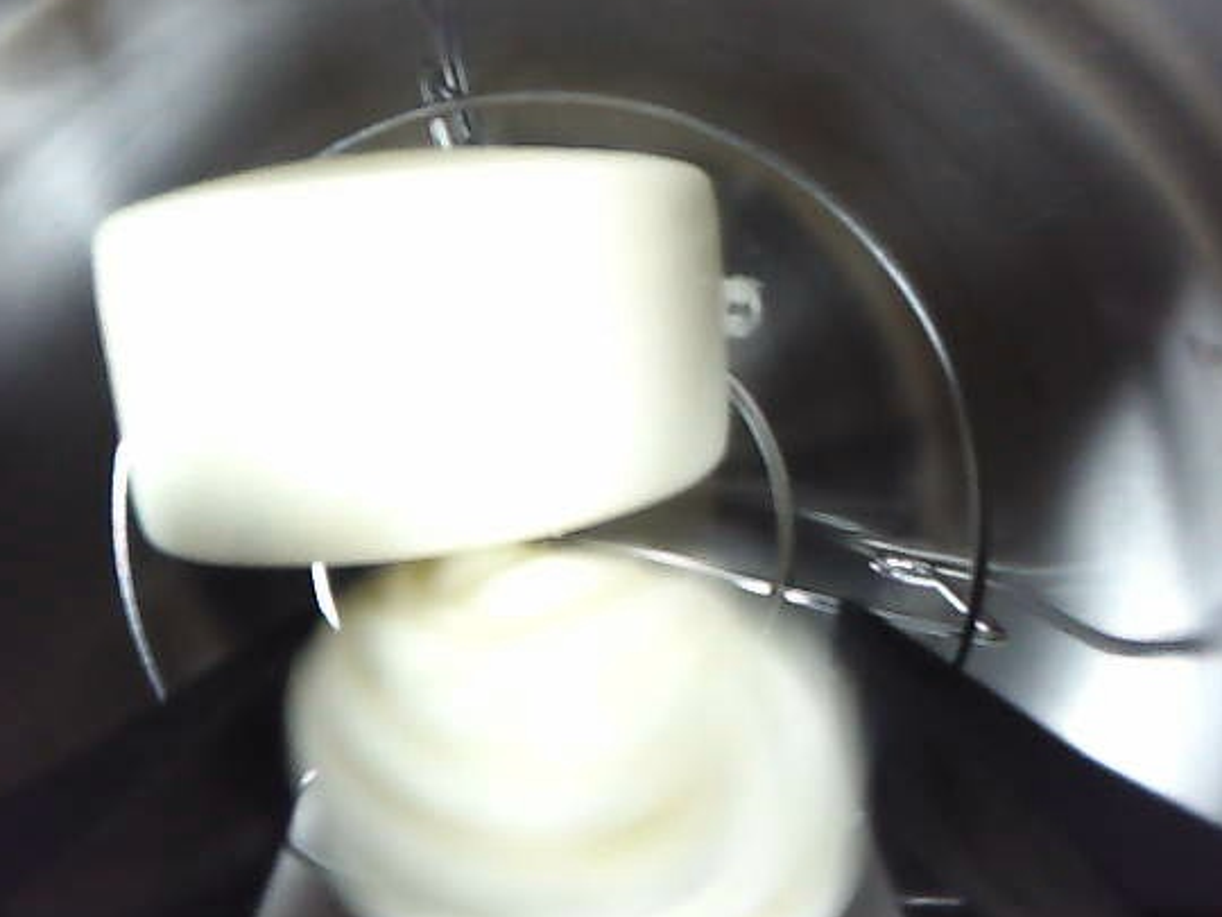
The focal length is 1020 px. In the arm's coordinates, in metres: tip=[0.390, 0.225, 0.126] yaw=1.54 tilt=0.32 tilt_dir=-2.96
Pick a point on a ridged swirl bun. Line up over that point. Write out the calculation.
Ridged swirl bun: at (573, 764)
Going straight down, the gripper lands at: (587, 640)
Offset right in the picture: about -0.001 m
Offset up in the picture: about -0.005 m
Picture right, in the arm's axes = (cos(yaw), sin(yaw)) = (cos(1.54), sin(1.54)) = (0.031, 1.000)
Picture up, in the arm's axes = (-sin(yaw), cos(yaw)) = (-1.000, 0.031)
Move = offset right * picture right + offset up * picture up = -0.001 * (0.031, 1.000) + (-0.005) * (-1.000, 0.031) = (0.005, -0.001) m
Goal = tip + move = (0.390, 0.225) + (0.005, -0.001) = (0.395, 0.224) m
Length of the move = sqrt(0.005^2 + (-0.001)^2) = 0.005 m
Lined up before the move (within 0.02 m)? 0.005 < 0.02, so yes
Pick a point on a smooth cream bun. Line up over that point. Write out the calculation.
Smooth cream bun: at (406, 356)
Going straight down, the gripper lands at: (587, 640)
Offset right in the picture: about -0.014 m
Offset up in the picture: about 0.035 m
Picture right, in the arm's axes = (cos(yaw), sin(yaw)) = (cos(1.54), sin(1.54)) = (0.031, 1.000)
Picture up, in the arm's axes = (-sin(yaw), cos(yaw)) = (-1.000, 0.031)
Move = offset right * picture right + offset up * picture up = -0.014 * (0.031, 1.000) + 0.035 * (-1.000, 0.031) = (-0.035, -0.013) m
Goal = tip + move = (0.390, 0.225) + (-0.035, -0.013) = (0.355, 0.212) m
Length of the move = sqrt((-0.035)^2 + (-0.013)^2) = 0.037 m
Lined up before the move (within 0.02 m)? 0.037 >= 0.02, so no
